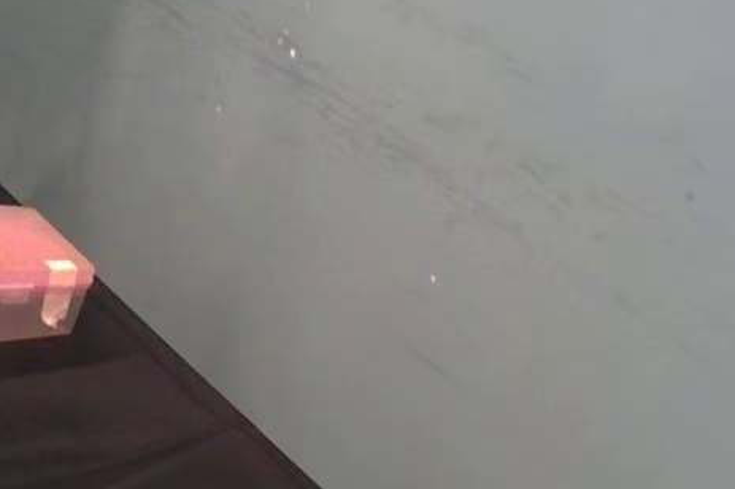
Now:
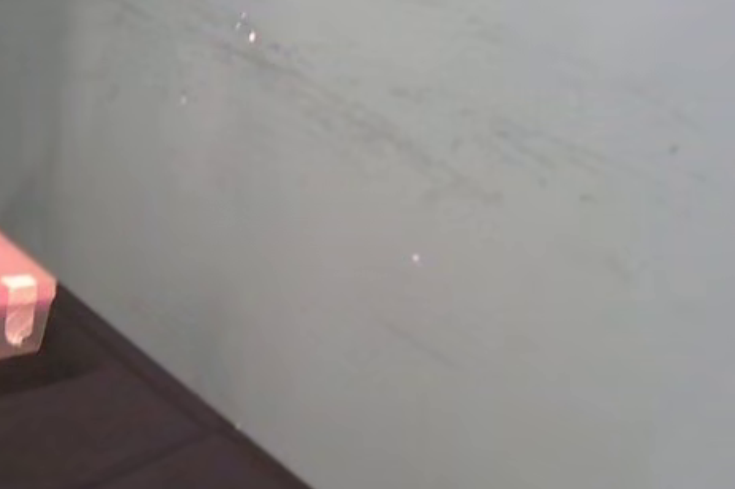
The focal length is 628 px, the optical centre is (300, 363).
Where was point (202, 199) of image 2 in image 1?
[227, 204]
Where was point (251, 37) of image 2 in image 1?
[292, 53]
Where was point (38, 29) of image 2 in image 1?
[83, 26]
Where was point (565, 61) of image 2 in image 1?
[594, 104]
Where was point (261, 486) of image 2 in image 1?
[273, 483]
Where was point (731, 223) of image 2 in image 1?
out of view
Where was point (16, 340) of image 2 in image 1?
[51, 321]
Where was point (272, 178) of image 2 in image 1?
[298, 190]
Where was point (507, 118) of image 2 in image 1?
[532, 153]
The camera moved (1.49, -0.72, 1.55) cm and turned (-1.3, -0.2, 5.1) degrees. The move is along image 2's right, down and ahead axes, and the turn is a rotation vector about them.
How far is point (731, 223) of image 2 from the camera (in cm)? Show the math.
Match in image 1: out of view, so can't triangulate
Depth by eye ≈ 52.7 cm
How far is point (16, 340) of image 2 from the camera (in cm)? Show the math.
Match in image 1: (51, 321)
Lens distortion: small
Corrected for the turn = (51, 321) rotated by (1.3, 0.2, -5.1) degrees = (50, 329)
Disparity in x = 50 − 16 = 34 px
Pixels from centre = 50 − 300 = -250 px
Depth = (focal length × move right − pixels from centre × move ahead) / disparity = (628 × 1.49 − (-250) × 1.55) / 34 = (935.72 − (-387.5)) / 34 = 1323.22 / 34 = 38.9 cm
